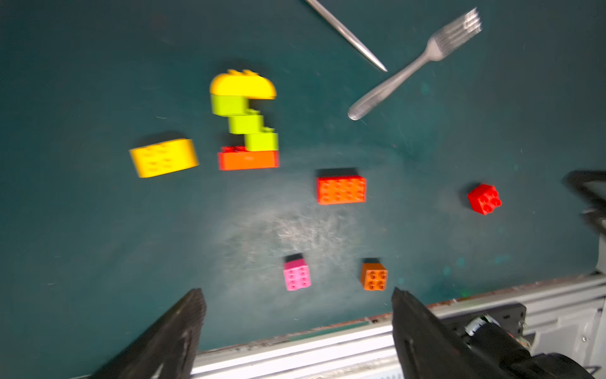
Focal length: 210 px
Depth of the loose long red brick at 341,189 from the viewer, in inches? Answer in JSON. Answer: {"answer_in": 11.4}
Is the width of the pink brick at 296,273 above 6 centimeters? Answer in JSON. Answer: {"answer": false}
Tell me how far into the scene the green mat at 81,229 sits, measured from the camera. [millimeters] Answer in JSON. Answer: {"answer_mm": 267}
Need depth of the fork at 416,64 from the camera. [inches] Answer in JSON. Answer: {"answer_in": 11.3}
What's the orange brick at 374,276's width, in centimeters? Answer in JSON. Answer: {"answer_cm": 3.9}
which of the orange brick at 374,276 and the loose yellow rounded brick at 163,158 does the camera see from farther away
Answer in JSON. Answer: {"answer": "orange brick"}
